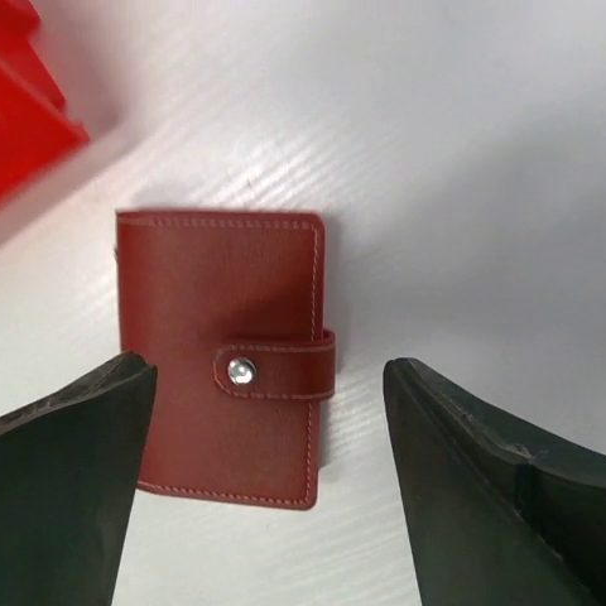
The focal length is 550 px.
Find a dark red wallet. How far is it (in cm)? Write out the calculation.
Pixel: (219, 270)
Edge pixels: (225, 212), (225, 500)
Size in the image = 500 - 212 = 288 px
Real size ≈ 10.5 cm
Distance = focal length × real size / size in the image = 550 × 10.5 / 288 = 20.1 cm
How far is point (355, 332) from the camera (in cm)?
19.6
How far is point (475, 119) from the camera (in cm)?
17.4
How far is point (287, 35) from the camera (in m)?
0.181
